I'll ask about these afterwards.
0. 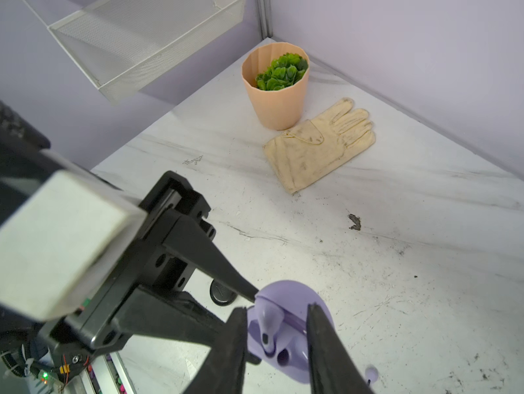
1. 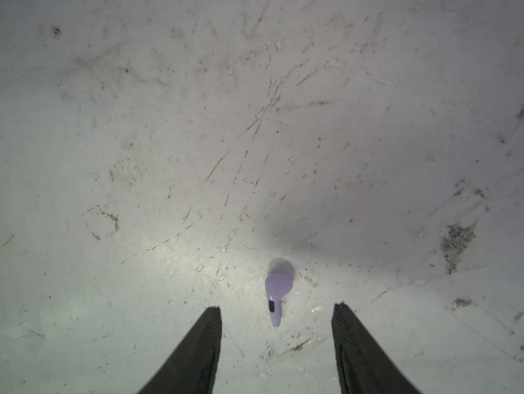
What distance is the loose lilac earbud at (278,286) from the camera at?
0.129 meters
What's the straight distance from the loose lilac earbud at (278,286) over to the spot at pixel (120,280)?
0.107 meters
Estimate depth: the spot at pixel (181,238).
0.142 meters
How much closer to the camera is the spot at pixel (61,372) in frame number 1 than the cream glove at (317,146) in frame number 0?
0.302 meters
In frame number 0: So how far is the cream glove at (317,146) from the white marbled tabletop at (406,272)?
0.278 meters
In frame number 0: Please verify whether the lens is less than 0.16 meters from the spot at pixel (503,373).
no
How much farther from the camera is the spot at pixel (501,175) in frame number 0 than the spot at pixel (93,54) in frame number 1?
0.261 meters
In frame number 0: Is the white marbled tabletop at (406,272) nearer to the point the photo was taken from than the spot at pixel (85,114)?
yes
